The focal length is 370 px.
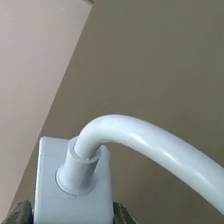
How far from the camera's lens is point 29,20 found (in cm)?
49.3

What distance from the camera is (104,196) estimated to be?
129 mm

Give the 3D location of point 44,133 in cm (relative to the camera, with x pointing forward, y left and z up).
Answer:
(43.0, 7.9, -2.5)

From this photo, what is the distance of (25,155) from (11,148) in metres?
0.020

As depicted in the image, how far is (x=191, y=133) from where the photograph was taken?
0.227 m

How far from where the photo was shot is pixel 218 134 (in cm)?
20.9

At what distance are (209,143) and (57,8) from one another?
1.175ft

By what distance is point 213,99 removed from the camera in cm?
22.5

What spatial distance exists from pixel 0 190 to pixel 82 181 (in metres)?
0.393

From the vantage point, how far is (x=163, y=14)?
31.8 centimetres

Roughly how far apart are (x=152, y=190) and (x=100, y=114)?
0.381ft

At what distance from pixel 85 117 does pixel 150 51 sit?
0.299 feet

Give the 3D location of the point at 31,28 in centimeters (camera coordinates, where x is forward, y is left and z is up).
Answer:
(49.4, 10.5, 10.8)

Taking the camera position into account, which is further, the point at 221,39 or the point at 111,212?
the point at 221,39

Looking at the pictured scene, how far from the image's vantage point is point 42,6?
1.638 ft

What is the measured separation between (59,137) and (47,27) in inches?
7.18

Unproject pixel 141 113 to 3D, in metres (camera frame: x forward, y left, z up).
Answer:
(0.280, -0.022, -0.002)

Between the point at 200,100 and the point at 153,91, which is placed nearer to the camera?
the point at 200,100

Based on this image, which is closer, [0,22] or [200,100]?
[200,100]

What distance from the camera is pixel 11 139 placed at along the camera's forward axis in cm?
48.6

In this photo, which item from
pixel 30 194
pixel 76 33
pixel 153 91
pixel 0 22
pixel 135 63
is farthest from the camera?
pixel 76 33

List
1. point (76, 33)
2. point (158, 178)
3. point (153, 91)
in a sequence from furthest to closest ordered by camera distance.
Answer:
point (76, 33) > point (153, 91) > point (158, 178)

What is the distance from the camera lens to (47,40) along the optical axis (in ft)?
1.654
